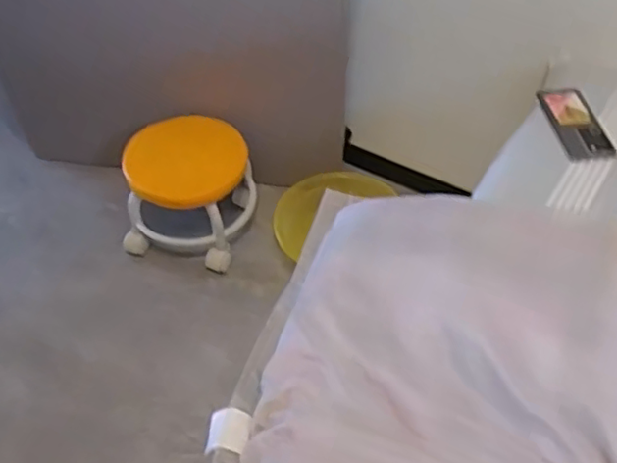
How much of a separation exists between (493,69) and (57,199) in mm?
1072

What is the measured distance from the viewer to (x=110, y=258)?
4.668 feet

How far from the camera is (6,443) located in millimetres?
1183

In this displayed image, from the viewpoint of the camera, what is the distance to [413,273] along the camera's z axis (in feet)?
2.21

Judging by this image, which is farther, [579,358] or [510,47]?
[510,47]

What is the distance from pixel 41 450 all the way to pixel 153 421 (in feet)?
0.71

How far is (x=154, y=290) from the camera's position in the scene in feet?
4.49

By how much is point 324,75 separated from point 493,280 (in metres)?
0.74

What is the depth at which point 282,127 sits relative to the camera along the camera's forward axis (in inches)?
52.04

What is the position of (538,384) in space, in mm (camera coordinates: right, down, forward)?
(217, 144, 582)

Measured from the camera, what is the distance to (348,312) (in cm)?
67.0

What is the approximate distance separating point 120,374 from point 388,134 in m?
0.80

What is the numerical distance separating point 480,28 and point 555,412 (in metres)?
0.98

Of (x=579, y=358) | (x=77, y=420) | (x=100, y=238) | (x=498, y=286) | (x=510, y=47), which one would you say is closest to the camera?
(x=579, y=358)

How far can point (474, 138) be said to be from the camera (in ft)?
4.54

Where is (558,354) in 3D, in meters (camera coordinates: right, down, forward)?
(0.236, 0.116, 0.582)

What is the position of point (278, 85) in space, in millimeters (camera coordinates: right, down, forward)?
(-63, -302, 1282)

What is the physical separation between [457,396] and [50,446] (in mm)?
874

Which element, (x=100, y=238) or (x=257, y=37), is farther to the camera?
(x=100, y=238)

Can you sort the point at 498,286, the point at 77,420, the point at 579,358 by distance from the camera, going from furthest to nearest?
the point at 77,420, the point at 498,286, the point at 579,358

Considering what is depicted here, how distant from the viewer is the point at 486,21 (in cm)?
132.3

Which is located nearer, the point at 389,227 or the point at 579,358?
the point at 579,358

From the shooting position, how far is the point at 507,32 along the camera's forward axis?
1.32 meters
